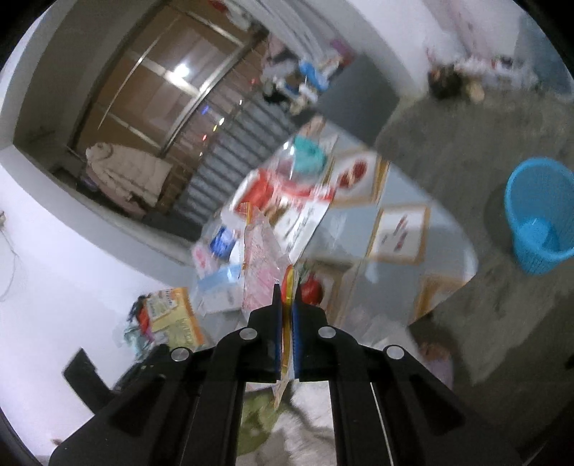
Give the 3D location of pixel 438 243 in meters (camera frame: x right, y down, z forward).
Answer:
(0.142, 0.006, 0.167)

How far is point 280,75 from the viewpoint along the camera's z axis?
4.268ft

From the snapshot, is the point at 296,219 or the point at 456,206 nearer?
the point at 296,219

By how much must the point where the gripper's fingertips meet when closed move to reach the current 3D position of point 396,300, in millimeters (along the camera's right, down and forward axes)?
(102, 22, 49)

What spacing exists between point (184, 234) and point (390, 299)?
2.514 metres

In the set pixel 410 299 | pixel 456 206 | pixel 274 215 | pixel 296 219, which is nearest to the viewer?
pixel 410 299

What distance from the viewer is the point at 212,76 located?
6.128ft

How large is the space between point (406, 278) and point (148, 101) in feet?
9.393

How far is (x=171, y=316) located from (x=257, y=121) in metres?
2.394

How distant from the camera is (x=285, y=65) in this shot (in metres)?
1.253

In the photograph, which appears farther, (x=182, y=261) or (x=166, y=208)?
(x=166, y=208)

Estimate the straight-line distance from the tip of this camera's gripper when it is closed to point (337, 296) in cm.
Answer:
12.0

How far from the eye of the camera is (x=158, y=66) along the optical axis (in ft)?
5.366

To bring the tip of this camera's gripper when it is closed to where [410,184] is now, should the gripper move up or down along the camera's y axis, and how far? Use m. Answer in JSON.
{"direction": "up", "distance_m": 0.097}

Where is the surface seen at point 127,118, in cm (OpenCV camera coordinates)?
(-187.6, -141.9, 186.3)

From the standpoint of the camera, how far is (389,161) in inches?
36.82

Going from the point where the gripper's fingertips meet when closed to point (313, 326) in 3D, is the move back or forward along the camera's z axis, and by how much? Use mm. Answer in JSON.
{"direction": "back", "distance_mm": 46}

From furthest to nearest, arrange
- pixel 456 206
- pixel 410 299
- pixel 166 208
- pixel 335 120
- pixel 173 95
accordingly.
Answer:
pixel 166 208, pixel 173 95, pixel 335 120, pixel 456 206, pixel 410 299

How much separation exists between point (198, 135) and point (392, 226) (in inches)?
97.08

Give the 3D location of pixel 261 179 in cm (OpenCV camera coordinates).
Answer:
(-4.2, -10.6, 39.7)

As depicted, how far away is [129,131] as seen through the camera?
6.374 feet

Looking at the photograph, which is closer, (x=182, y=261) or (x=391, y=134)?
(x=391, y=134)

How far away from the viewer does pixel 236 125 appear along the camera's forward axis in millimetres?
2178

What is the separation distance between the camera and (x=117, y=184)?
1581 millimetres

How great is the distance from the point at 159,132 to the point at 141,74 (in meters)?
0.836

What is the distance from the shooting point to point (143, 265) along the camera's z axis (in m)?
1.307

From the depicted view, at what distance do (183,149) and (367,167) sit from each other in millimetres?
2424
